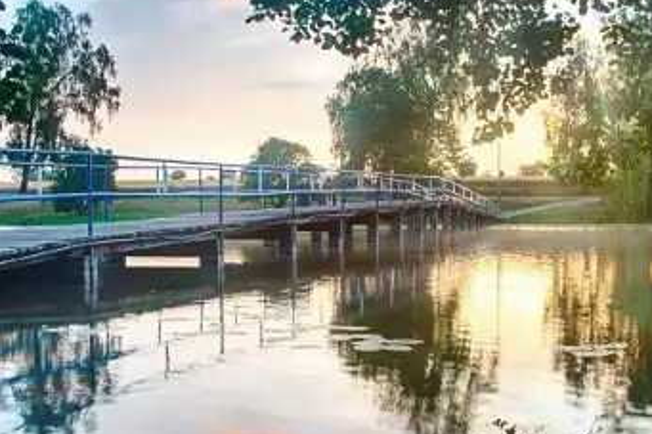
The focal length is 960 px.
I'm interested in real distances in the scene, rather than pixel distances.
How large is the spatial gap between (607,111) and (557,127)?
4.55m

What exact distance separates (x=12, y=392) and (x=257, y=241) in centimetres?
2528

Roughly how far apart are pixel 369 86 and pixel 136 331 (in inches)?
1640

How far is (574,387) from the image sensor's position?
7.05 meters

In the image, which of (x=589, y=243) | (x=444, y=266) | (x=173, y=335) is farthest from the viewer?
(x=589, y=243)

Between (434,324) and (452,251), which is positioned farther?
(452,251)

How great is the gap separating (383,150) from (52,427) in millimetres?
48476

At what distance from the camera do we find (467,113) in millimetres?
7543

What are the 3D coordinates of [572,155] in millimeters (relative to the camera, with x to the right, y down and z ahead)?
(1958, -485, 7588)

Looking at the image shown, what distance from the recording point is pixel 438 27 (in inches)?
271

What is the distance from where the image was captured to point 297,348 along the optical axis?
9036mm

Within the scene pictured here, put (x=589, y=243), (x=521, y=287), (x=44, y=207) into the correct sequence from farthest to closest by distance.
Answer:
(x=44, y=207) > (x=589, y=243) > (x=521, y=287)

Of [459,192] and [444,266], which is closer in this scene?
[444,266]

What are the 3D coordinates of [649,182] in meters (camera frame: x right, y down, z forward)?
(14.55, -1.55, 42.89)

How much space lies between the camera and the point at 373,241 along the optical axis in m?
25.7

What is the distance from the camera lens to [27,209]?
150 feet

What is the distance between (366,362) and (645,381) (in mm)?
2320

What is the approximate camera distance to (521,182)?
7810cm

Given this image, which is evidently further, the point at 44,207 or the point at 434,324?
the point at 44,207

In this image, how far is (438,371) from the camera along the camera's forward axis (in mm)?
7781

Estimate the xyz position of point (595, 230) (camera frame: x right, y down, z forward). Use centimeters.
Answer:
(1130, 56, 3996)

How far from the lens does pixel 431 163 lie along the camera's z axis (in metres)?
54.2

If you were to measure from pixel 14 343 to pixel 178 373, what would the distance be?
2318mm
